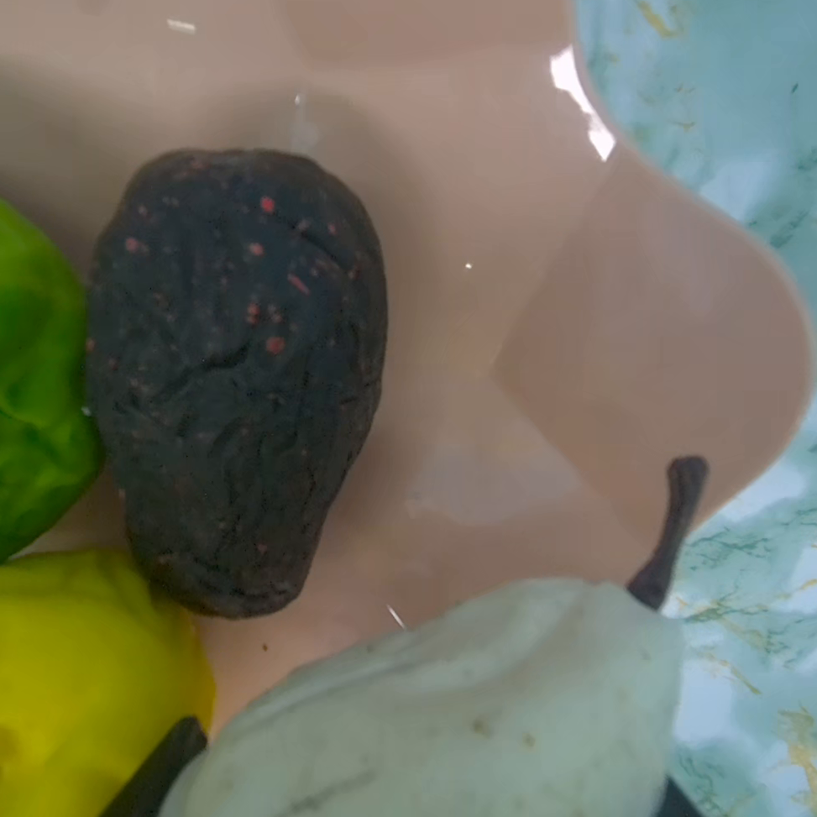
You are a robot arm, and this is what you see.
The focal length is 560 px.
**Figure out the length of the dark speckled fruit. Give it in inches.**
3.0 inches.

**To grasp the dark speckled fruit, what opening width is needed? Give it in inches.**
1.8 inches.

**Please report the distance between the lens and the beige pear. Give it in inches.**
2.7 inches.

